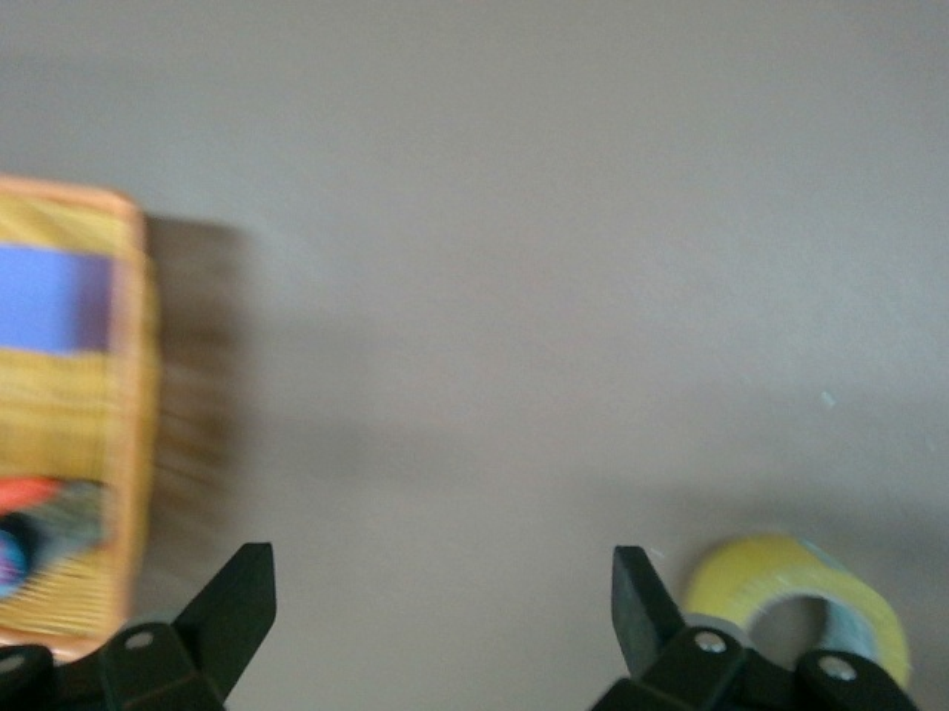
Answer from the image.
Camera view: the tape at pixel [752, 573] left or right of the gripper? right
The basket at pixel [77, 406] — how much sideways and how much up or down to line up, in cm? 26.5 to the left, 1.2 up
Would the hand remain short of the tape at pixel [752, 573] following a 9 centimeters forward move along its axis? Write 1 for yes and 0 for no. 1
In the direction the gripper is pointing, how far off is the basket at pixel [77, 406], in cm? Leave out the unit. 22.7
